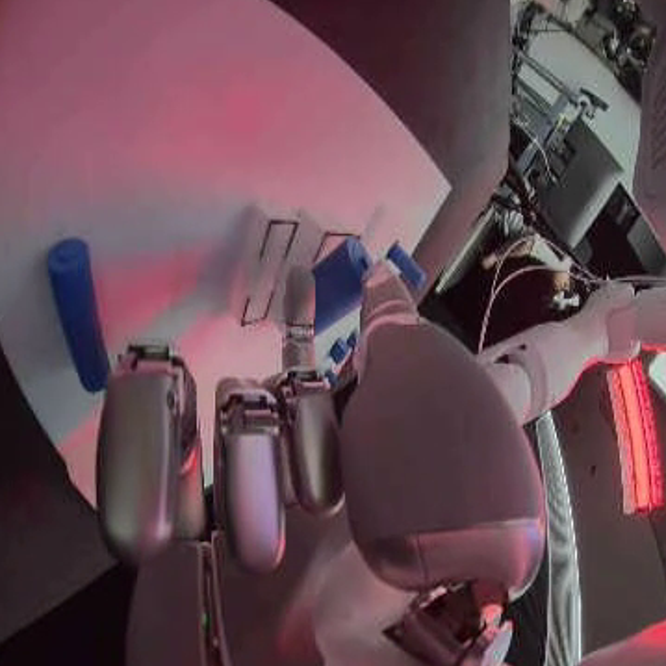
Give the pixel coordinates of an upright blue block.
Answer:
(340,281)

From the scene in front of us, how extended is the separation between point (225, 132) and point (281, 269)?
67 mm

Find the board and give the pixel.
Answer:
[141, 132]

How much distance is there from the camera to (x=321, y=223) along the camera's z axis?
0.510 ft

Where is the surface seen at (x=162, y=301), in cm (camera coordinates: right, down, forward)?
(-7.9, -1.3, 10.0)

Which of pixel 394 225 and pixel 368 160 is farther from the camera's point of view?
pixel 394 225

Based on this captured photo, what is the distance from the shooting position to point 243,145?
8.7cm

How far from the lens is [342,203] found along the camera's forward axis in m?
0.16

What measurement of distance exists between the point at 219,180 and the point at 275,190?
0.03 m

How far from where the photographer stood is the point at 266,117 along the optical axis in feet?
0.28

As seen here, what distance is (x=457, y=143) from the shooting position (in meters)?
0.23

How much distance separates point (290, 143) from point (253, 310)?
75 millimetres

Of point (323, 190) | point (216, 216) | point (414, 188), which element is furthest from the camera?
point (414, 188)

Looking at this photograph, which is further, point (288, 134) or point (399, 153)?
point (399, 153)

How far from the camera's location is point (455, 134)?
0.21 meters

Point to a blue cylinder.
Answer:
(78, 307)

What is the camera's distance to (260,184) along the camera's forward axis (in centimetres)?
10.5

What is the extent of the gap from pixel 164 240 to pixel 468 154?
342mm

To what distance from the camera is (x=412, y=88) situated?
0.13m

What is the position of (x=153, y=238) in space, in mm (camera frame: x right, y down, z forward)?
(-70, -31, 81)
